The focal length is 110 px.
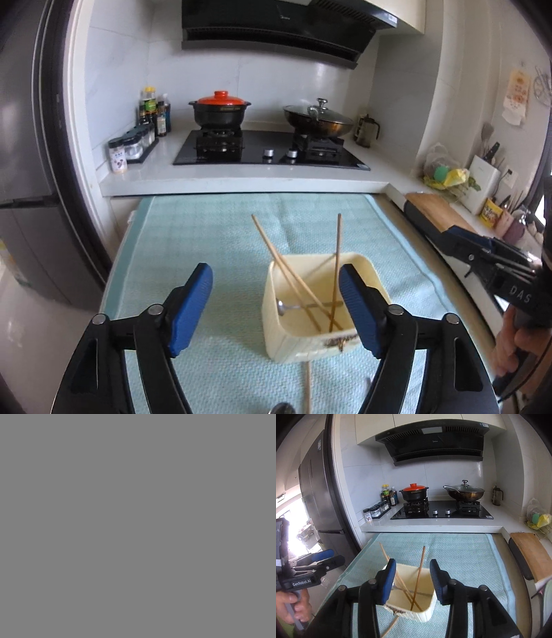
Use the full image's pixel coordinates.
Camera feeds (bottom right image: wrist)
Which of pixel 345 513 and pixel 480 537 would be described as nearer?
pixel 480 537

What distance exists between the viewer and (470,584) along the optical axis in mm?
313

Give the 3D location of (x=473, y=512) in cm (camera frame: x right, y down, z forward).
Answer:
(44.7, -15.0, 66.9)

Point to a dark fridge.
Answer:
(319, 496)

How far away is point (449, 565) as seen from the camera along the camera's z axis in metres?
0.41

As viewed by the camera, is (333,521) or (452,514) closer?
(452,514)

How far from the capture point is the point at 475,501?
0.69 m

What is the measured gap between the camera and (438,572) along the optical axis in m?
0.09

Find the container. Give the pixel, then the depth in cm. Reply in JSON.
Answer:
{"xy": [428, 612], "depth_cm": 18.8}

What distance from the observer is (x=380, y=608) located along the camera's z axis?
28.8 centimetres

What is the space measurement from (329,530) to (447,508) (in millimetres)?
1183

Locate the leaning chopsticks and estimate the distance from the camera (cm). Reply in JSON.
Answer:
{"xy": [420, 569], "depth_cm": 27.5}

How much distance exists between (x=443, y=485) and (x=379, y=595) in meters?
1.12

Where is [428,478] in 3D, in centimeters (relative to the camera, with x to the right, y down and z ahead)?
(17.1, -56.1, 98.4)

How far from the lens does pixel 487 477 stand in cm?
77.2

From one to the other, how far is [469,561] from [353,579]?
0.54 meters

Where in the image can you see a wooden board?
(529, 553)

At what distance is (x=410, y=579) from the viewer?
11.68 inches

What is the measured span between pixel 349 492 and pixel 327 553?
0.65 meters

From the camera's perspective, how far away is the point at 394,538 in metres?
0.66
